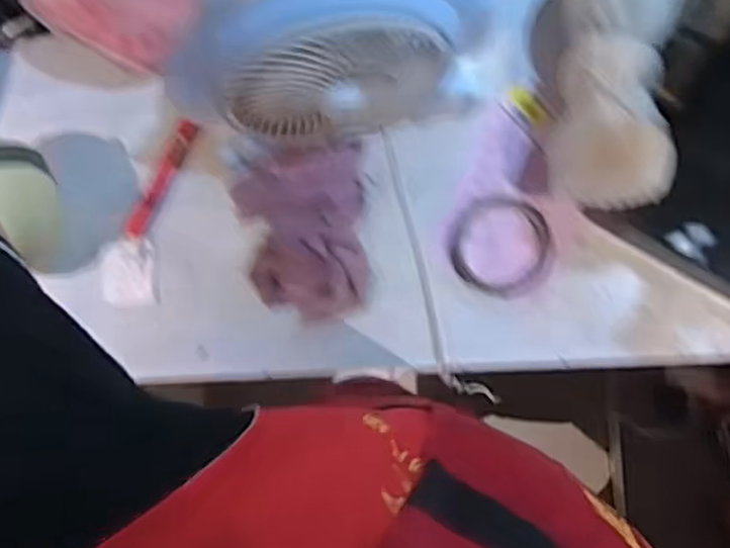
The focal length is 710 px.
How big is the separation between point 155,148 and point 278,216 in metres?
0.150

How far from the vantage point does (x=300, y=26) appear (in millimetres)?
492

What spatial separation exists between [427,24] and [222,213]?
0.931 ft

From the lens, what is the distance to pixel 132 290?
69.2cm

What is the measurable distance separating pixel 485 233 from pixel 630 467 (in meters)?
0.784

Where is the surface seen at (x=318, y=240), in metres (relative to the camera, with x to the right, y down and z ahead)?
(-0.041, -0.030, 0.637)

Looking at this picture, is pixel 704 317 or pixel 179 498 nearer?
pixel 179 498

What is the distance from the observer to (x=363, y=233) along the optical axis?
0.676 meters

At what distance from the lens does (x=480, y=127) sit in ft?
2.232

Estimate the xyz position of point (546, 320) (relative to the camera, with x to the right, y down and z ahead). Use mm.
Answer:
(167, 42, 655)

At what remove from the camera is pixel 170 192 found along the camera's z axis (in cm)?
69.9

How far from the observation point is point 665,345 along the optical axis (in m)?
0.641

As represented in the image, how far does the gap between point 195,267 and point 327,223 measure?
14.8cm

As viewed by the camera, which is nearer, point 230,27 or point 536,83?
point 230,27

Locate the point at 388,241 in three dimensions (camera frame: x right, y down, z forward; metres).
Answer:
(0.023, -0.031, 0.676)

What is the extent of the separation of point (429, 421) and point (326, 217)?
31.7 cm

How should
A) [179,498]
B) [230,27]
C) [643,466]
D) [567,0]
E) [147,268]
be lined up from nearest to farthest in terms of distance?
[179,498] < [230,27] < [567,0] < [147,268] < [643,466]

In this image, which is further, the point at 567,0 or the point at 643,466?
the point at 643,466

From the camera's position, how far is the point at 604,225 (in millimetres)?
653

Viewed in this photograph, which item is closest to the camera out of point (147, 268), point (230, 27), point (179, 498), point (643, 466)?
point (179, 498)

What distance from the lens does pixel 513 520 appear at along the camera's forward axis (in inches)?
12.34

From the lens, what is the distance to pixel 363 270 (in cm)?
66.3

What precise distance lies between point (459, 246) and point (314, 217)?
0.454ft
